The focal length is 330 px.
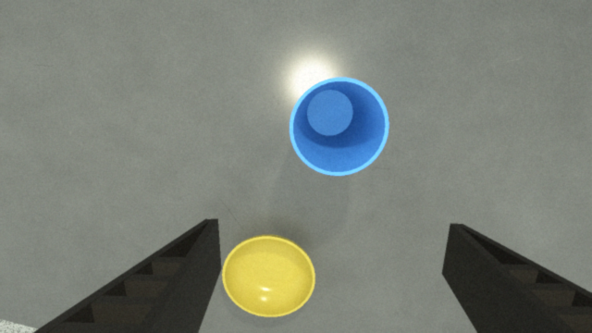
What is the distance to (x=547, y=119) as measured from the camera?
359 millimetres

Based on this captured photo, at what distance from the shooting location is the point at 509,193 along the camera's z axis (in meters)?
0.384

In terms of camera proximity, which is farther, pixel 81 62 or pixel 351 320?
pixel 351 320

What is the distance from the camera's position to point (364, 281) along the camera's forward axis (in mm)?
422

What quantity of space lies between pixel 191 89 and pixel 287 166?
136 mm

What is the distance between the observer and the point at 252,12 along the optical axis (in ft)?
1.106

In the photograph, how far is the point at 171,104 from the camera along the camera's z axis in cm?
36.6

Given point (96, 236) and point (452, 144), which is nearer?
point (452, 144)

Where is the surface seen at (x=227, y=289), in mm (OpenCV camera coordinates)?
(-83, 147, 394)

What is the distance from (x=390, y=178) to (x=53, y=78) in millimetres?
394

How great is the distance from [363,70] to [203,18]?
17.7cm

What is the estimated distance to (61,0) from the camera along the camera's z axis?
33.9 cm

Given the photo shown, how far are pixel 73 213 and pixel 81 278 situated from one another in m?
0.095

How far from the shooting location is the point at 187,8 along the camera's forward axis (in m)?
0.338

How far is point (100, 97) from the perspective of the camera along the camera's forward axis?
0.366 meters

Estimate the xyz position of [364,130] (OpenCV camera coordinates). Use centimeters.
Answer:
(6.5, -3.4, 31.1)
